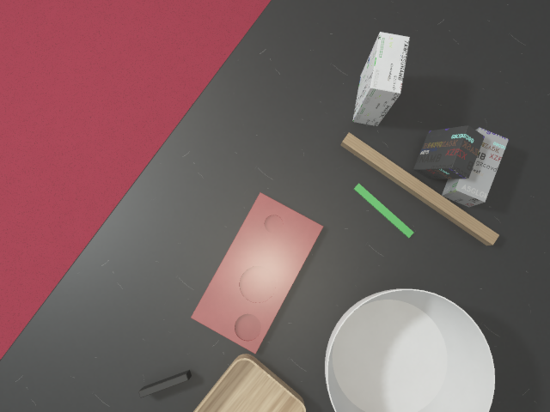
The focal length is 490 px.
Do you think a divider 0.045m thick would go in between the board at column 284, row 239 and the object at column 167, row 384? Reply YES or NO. YES
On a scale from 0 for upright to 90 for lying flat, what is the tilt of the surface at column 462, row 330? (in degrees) 9
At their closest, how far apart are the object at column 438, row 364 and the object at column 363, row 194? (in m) 0.088
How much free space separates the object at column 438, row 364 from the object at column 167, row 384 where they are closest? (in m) 0.190
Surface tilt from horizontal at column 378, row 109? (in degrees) 90
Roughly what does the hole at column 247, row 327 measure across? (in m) 0.038
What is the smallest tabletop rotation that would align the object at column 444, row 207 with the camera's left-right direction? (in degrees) 36
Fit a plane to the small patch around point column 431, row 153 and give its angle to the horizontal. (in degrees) 65
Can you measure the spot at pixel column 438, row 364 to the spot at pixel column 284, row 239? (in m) 0.285
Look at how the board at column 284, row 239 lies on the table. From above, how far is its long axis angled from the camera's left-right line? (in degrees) 61
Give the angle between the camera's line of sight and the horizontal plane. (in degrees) 83
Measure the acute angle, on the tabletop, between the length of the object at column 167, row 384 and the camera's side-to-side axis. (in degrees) 20
